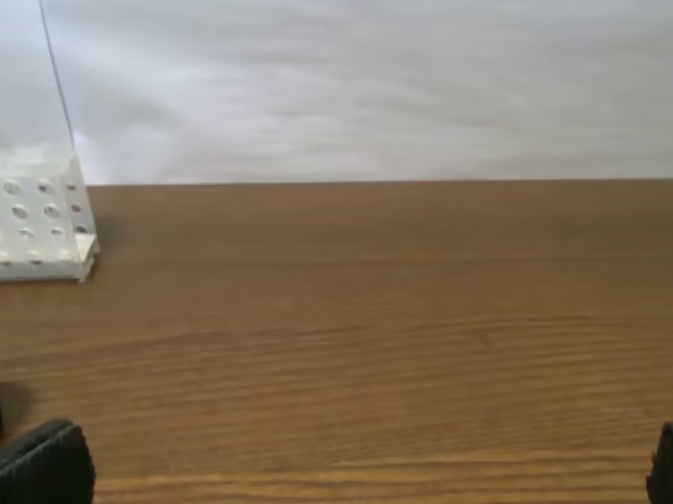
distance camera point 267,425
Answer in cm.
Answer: around 33.1 cm
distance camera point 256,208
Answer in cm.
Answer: around 58.0 cm
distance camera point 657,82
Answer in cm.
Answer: around 60.5 cm
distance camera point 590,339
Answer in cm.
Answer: around 40.0 cm
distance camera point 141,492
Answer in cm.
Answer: around 29.1 cm
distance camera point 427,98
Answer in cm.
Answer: around 59.8 cm
